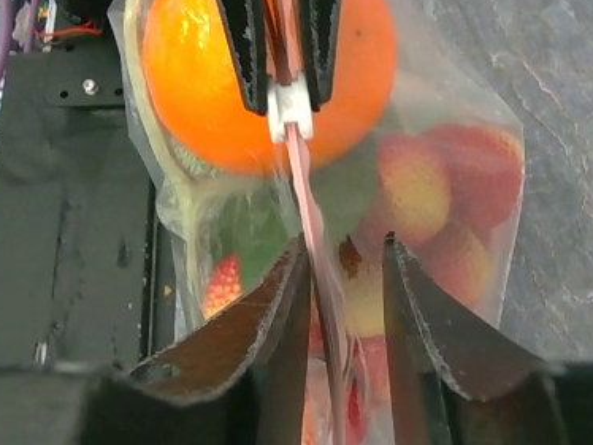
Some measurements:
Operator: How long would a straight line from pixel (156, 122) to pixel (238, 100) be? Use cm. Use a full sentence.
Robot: Measured in 3D, the distance from pixel (156, 122) to pixel (238, 100) is 3.8 centimetres.
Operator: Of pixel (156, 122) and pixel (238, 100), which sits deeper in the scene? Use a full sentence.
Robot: Of pixel (156, 122) and pixel (238, 100), the more remote from the camera is pixel (156, 122).
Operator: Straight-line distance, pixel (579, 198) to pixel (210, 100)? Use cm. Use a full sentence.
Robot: The straight-line distance between pixel (579, 198) and pixel (210, 100) is 34.9 centimetres.
